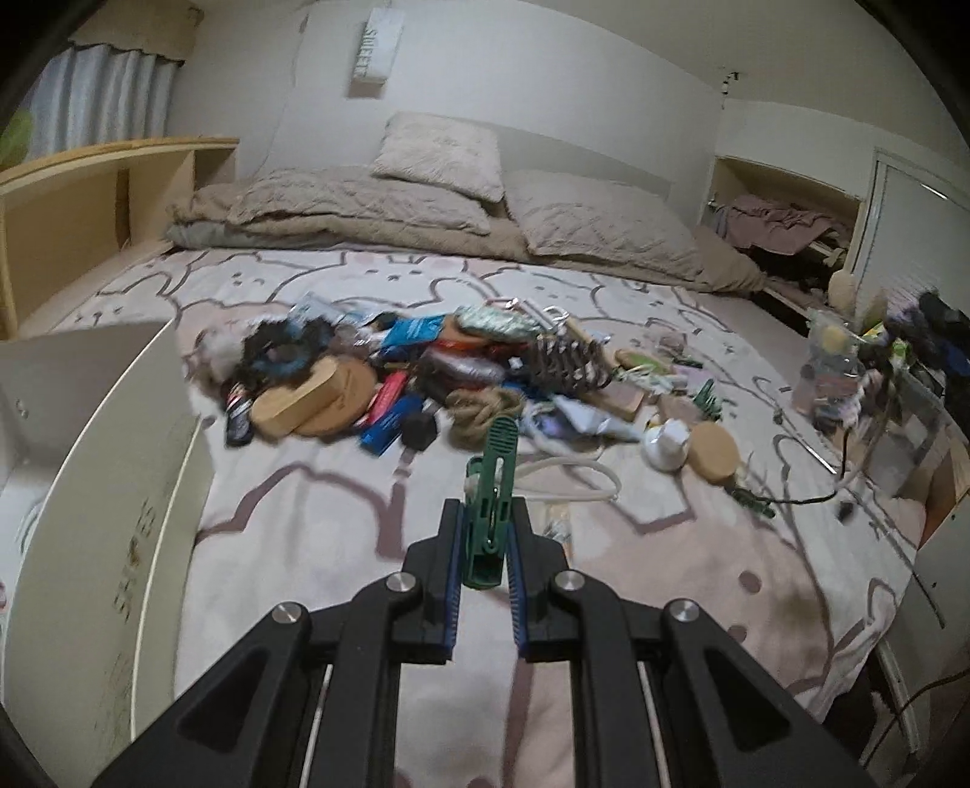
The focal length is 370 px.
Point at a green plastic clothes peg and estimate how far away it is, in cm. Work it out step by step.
Pixel: (491, 485)
Endpoints: (479, 590), (496, 418)
Size in pixels = √((496 - 479)² + (590 - 418)²) = 173 px
Physical size ≈ 5.5 cm
Distance = focal length · physical size / size in pixels = 370 · 5.5 / 173 = 11.8 cm
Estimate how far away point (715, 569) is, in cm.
23.4
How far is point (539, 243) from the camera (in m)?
0.900
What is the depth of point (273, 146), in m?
0.868
